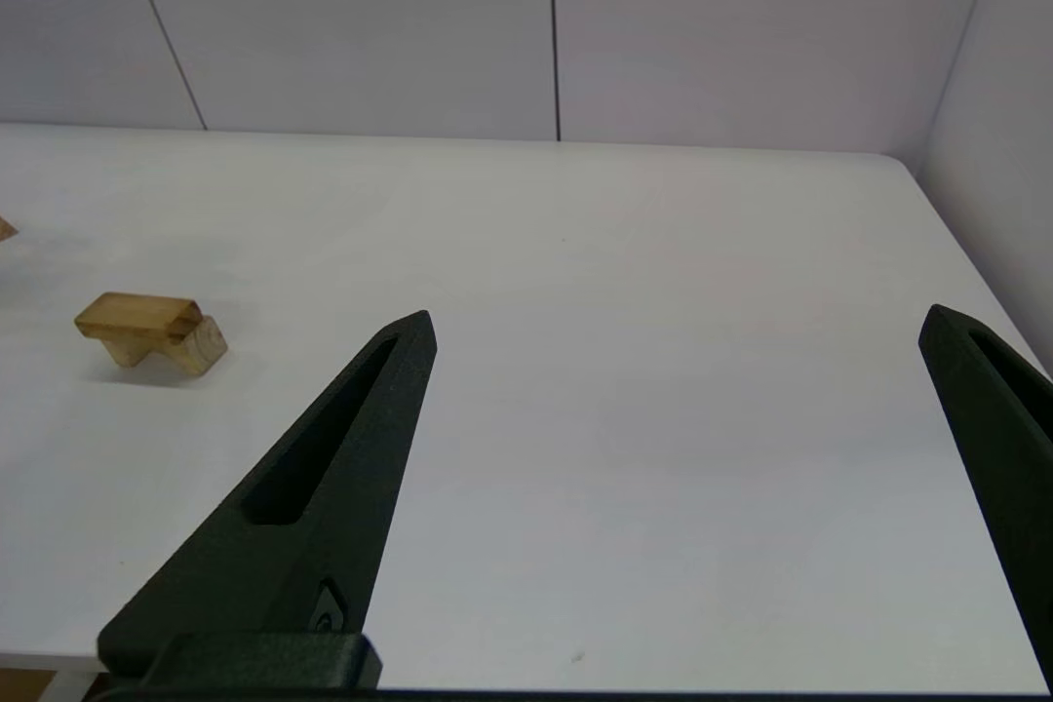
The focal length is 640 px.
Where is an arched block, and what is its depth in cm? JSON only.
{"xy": [192, 350], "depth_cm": 41.1}
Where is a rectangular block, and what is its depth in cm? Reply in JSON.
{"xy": [139, 314], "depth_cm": 40.6}
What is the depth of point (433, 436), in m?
0.385
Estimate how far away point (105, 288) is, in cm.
49.3
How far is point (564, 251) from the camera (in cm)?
53.4
